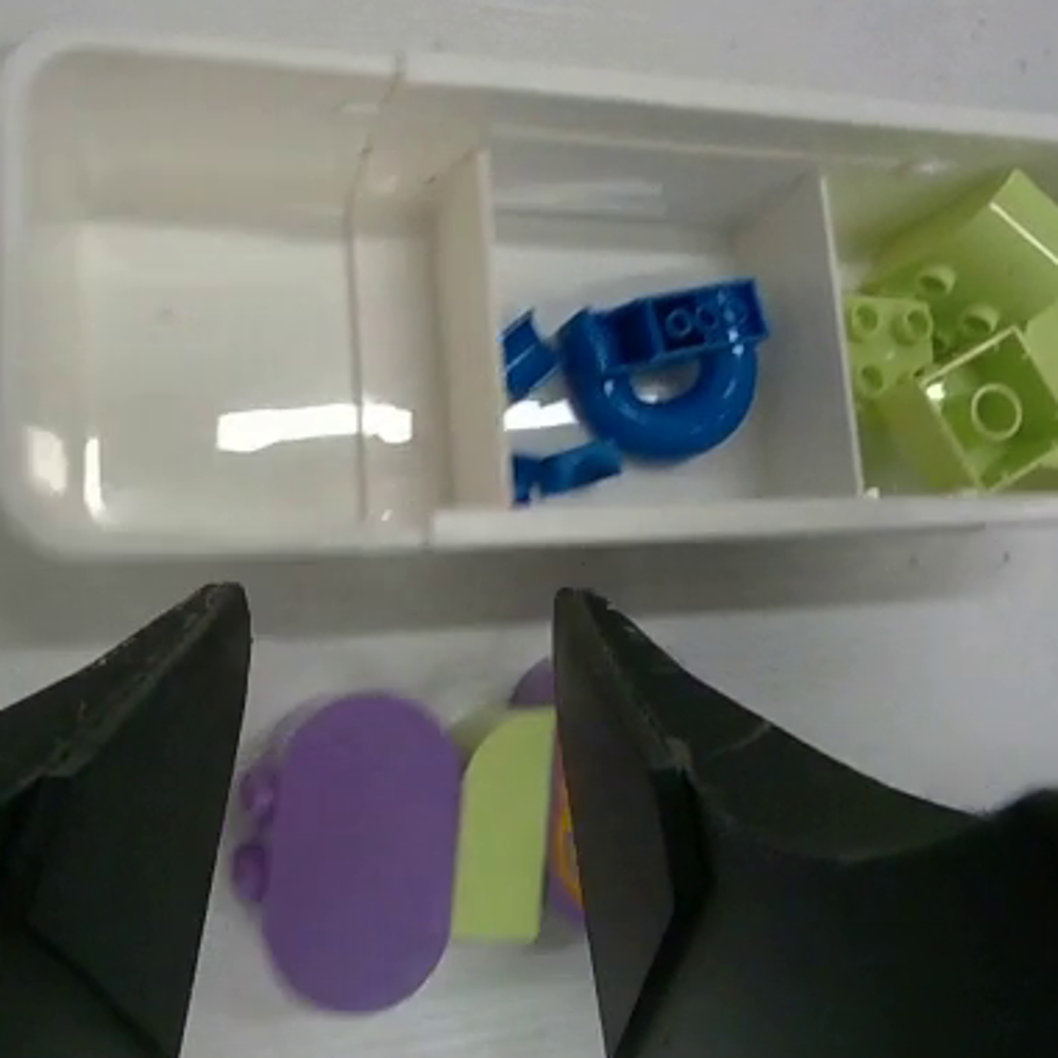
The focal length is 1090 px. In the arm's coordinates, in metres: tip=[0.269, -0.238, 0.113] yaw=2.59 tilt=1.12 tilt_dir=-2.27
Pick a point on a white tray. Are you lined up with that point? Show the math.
White tray: pixel (229, 535)
Where the gripper would land if it went straight down: (299, 657)
Error right in the image ≈ -0.022 m
Error up in the image ≈ 0.017 m
Image right, in the arm's axes = (cos(yaw), sin(yaw)) = (cos(2.59), sin(2.59)) = (-0.852, 0.524)
Image up, in the arm's axes = (-sin(yaw), cos(yaw)) = (-0.524, -0.852)
Move = error right * image right + error up * image up = -0.022 * (-0.852, 0.524) + 0.017 * (-0.524, -0.852) = (0.010, -0.026) m
Target = tip + move = (0.269, -0.238) + (0.010, -0.026) = (0.279, -0.264) m
Distance to move = sqrt(0.010^2 + (-0.026)^2) = 0.028 m
Lined up (within 0.02 m)? 0.028 >= 0.02, so no
